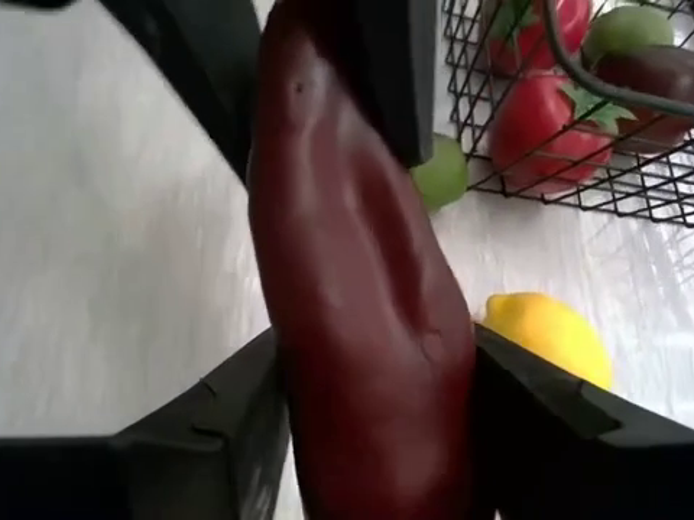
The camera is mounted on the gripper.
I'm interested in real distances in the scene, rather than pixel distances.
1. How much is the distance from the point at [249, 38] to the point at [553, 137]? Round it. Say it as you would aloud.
twenty centimetres
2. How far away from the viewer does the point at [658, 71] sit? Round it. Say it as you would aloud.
thirty centimetres
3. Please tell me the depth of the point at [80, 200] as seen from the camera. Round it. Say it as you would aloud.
twenty-four centimetres
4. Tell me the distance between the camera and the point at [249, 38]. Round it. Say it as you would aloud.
eleven centimetres
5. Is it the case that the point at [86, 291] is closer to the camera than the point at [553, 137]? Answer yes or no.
yes
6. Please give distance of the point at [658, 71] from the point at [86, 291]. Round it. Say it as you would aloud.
thirty-six centimetres
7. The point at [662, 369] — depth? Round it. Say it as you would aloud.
twenty-nine centimetres
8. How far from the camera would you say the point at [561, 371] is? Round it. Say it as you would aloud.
eight centimetres
